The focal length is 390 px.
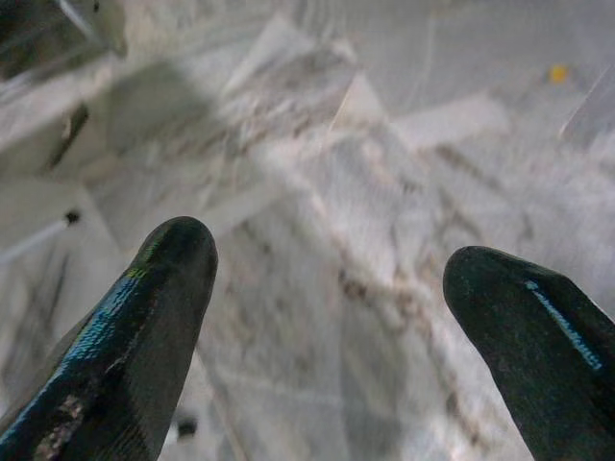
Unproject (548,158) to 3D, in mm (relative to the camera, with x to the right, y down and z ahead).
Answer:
(520, -161, 867)

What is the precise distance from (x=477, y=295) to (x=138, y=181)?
3.097 feet

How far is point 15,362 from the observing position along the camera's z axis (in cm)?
77.2

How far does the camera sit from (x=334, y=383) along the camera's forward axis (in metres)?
0.704

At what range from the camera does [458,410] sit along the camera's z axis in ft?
2.199

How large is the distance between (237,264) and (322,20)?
749 mm

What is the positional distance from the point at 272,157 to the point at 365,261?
332mm

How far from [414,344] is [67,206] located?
32.05 inches

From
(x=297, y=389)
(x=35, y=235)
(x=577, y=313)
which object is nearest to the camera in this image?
(x=577, y=313)

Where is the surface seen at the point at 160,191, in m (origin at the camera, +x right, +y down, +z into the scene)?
(-0.346, -0.091, 0.896)

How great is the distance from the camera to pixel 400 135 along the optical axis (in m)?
0.917

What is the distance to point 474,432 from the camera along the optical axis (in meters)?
0.655

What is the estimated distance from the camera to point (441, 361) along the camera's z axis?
27.83 inches

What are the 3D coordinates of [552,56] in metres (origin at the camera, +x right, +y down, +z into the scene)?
(0.598, -0.440, 0.981)

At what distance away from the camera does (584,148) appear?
2.859 ft

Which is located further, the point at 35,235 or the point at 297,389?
the point at 35,235

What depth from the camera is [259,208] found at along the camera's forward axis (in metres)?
0.865

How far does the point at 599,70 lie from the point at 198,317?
119.5 cm

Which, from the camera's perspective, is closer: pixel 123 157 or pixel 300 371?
pixel 300 371

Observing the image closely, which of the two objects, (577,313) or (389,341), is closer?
(577,313)

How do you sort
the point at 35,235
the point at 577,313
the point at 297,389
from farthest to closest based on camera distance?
the point at 35,235 > the point at 297,389 > the point at 577,313

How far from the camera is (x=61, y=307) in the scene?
0.805 meters

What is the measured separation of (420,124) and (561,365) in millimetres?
929
